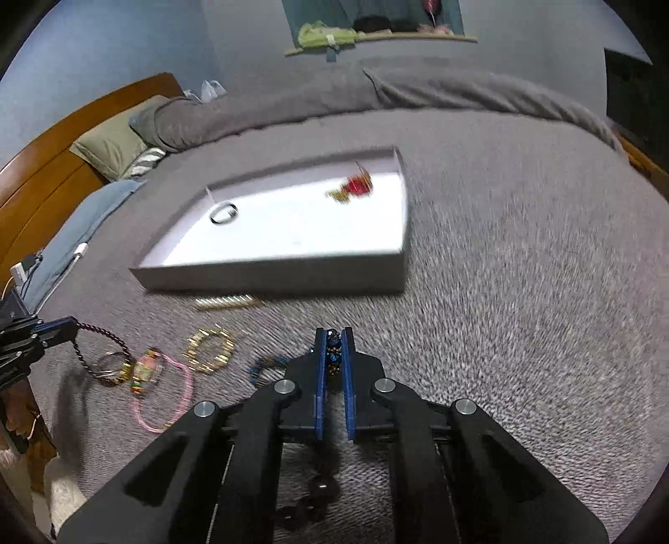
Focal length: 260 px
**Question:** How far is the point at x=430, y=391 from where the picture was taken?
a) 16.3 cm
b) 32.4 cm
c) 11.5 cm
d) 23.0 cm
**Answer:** c)

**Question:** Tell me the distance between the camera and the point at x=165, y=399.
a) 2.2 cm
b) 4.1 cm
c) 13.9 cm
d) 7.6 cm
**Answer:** c)

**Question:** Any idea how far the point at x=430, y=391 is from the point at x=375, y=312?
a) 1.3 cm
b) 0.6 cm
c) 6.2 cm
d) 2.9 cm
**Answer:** c)

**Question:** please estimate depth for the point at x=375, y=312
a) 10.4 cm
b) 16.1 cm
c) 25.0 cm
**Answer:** b)

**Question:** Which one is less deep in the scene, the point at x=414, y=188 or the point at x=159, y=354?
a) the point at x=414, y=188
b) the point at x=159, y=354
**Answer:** b)

